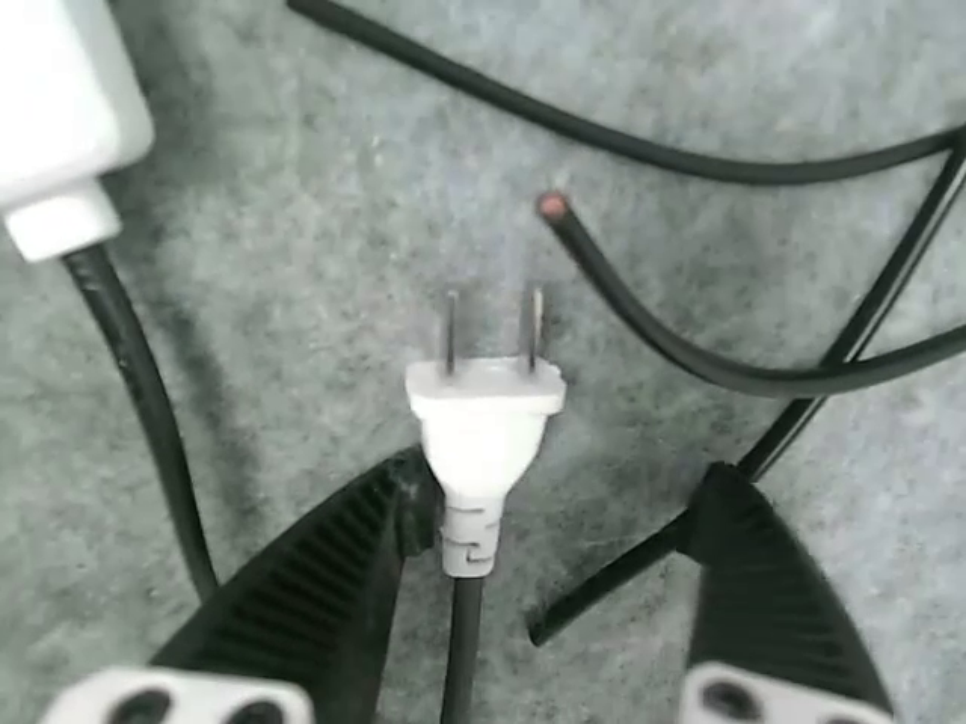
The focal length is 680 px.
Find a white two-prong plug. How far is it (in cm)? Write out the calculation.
Pixel: (485, 408)
Opposite edges: (423, 445), (545, 420)
Apparent size = sqrt((545 - 423)^2 + (445 - 420)^2) = 125 px
Actual size ≈ 2.0 cm
Depth = focal length * actual size / apparent size = 680 * 2.0 / 125 = 10.9 cm
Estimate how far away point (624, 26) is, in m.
0.099
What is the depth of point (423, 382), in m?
0.107
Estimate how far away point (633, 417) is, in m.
0.123
